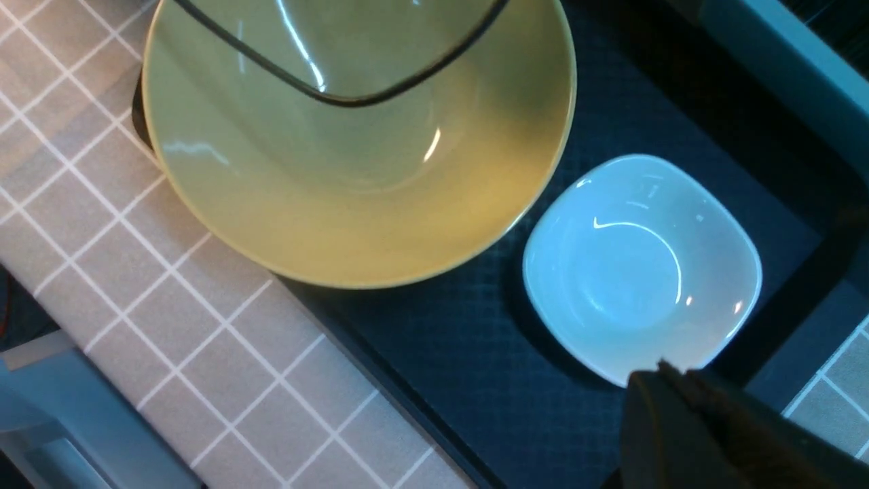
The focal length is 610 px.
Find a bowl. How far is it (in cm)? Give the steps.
Pixel: (641, 260)
Endpoints: (562, 195), (718, 351)
Apparent size = sqrt((718 - 562)^2 + (351 - 195)^2) = 221 px
True size: about 12.9 cm
Depth = focal length * true size / apparent size = 610 * 12.9 / 221 = 35.6 cm
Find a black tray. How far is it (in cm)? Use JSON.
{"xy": [448, 338], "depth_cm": 38.5}
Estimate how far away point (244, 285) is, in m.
0.390
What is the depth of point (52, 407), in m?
0.611
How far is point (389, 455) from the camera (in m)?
0.377
